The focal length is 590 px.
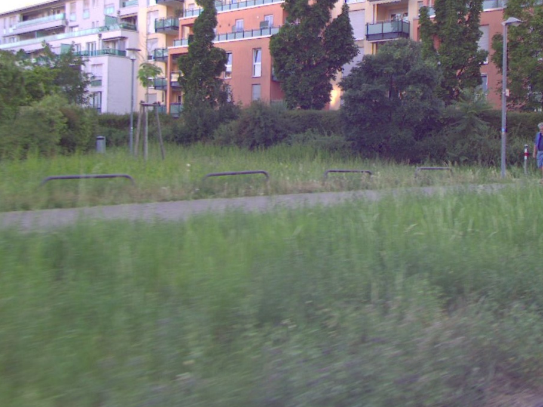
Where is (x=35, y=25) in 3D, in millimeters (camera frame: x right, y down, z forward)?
(-30391, -22197, 77202)

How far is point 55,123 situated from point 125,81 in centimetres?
4448

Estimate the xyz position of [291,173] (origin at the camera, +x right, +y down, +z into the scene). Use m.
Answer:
(0.48, -0.66, 13.81)

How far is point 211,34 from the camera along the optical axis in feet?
141

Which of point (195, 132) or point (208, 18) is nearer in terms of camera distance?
point (195, 132)

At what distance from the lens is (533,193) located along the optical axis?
8536 millimetres

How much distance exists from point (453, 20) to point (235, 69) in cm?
2433

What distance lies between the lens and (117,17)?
6588 centimetres

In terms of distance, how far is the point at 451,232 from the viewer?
6.78 meters

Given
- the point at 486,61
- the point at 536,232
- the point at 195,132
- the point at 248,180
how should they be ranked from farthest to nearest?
the point at 195,132 > the point at 486,61 > the point at 248,180 > the point at 536,232

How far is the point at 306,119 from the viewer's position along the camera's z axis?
31.0 metres

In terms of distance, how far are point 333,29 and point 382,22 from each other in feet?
27.1

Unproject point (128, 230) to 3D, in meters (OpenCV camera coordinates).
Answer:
(-1.35, 0.23, 5.81)

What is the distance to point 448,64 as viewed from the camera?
28023 mm

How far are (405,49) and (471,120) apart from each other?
11.7 ft

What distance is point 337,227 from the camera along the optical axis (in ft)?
20.8

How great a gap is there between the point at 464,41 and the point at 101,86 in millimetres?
43903

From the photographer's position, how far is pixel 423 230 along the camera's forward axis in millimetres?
6554

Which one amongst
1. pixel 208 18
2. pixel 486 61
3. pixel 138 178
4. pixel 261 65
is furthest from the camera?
pixel 261 65

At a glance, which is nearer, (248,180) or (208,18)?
(248,180)

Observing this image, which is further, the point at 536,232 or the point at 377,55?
the point at 377,55

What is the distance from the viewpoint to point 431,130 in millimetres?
24964

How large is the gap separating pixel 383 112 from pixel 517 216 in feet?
50.2
